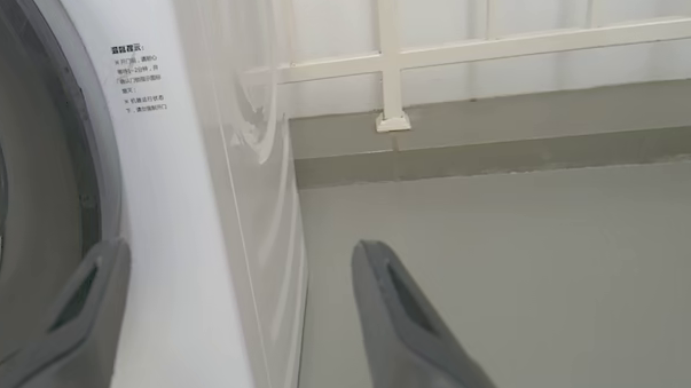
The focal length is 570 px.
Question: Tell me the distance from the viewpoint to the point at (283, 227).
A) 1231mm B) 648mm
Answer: B

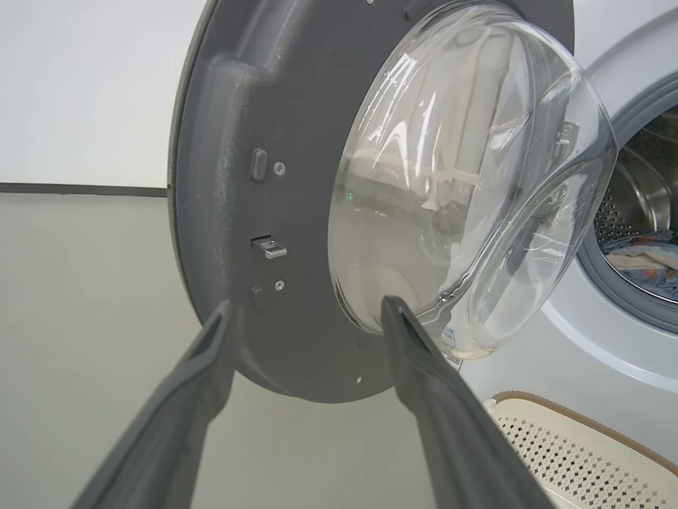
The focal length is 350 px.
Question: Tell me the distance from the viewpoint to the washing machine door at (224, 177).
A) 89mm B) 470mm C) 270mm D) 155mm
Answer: D

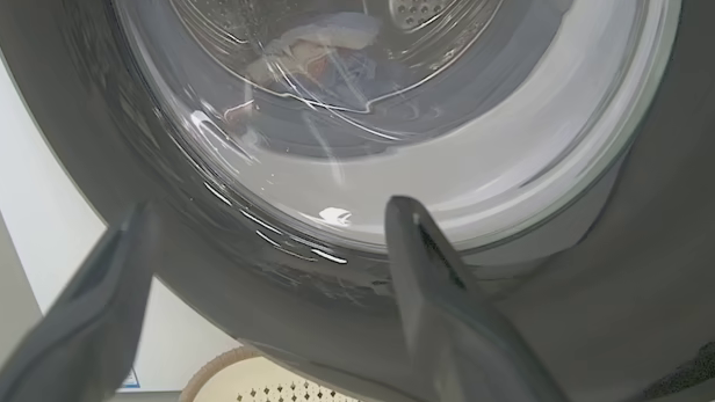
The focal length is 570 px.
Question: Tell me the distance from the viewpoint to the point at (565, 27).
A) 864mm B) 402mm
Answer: B

